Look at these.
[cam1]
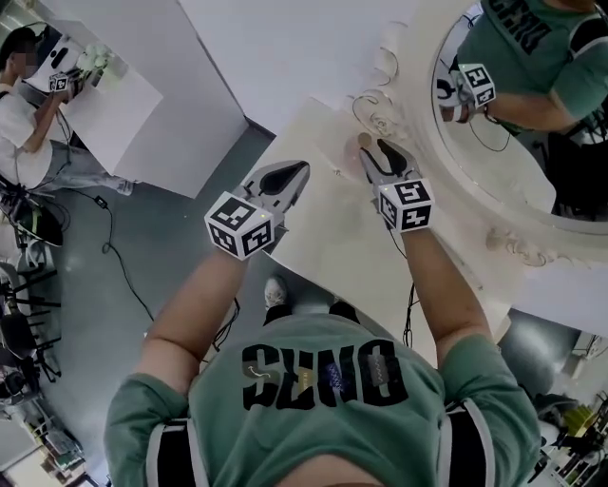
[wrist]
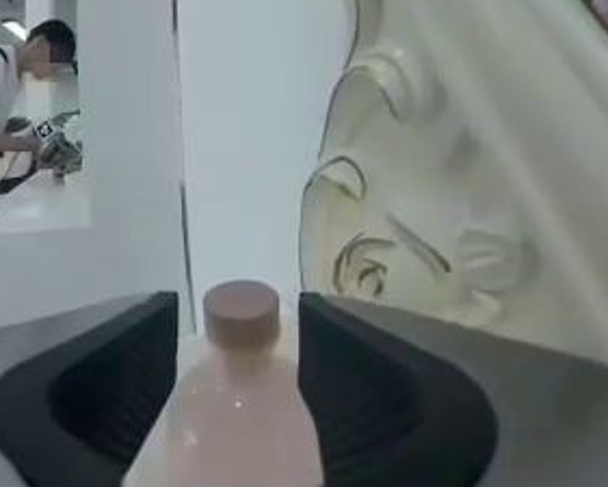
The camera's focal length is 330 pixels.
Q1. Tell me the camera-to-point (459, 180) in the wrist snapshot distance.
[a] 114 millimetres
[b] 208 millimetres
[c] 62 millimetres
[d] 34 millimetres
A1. a

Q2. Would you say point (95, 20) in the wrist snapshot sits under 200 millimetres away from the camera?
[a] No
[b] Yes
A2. a

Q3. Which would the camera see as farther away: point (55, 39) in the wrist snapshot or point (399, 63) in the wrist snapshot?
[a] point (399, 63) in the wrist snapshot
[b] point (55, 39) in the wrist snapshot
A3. b

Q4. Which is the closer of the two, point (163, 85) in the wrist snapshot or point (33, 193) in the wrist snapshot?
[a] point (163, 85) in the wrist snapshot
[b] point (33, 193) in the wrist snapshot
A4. a

